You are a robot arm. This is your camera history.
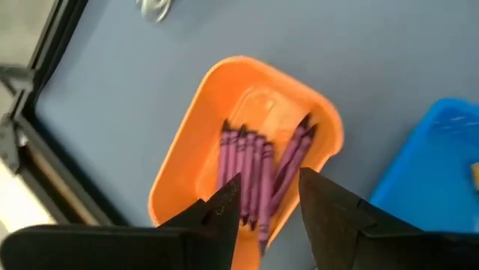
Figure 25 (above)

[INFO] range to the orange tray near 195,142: 21cm
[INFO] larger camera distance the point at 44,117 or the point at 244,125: the point at 44,117
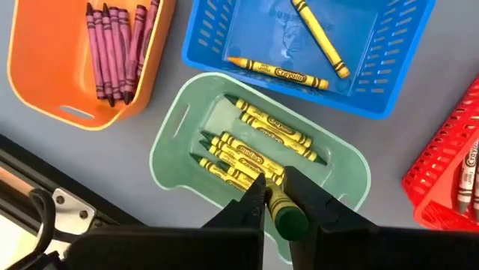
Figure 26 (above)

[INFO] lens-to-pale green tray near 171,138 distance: 20cm
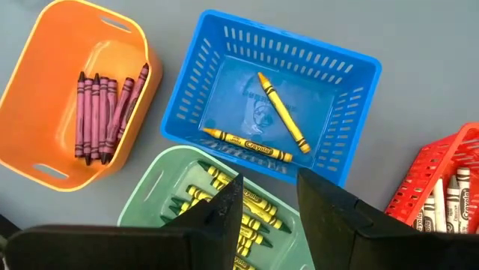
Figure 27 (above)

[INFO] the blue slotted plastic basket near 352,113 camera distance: 20cm
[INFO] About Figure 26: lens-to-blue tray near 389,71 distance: 17cm
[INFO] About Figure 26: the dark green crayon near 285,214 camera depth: 7cm
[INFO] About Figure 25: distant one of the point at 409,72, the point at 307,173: the point at 409,72
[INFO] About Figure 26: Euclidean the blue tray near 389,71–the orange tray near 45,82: 29cm
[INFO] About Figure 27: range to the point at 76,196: 26cm
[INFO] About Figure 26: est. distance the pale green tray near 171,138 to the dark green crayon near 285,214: 15cm
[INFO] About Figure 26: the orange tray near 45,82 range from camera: 22cm
